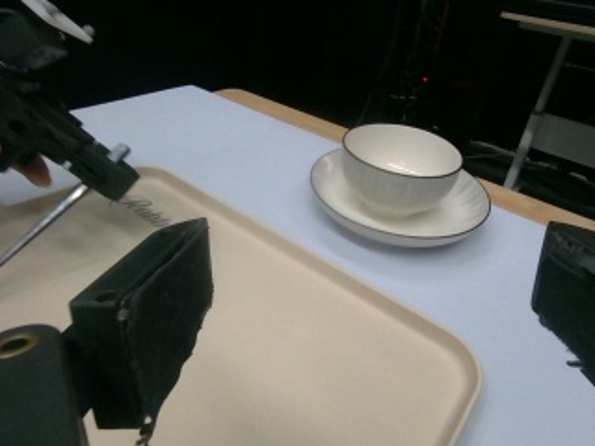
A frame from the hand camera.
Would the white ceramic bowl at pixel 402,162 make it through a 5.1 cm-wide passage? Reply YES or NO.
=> NO
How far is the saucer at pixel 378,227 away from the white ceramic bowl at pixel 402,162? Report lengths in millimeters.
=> The distance is about 88 mm.
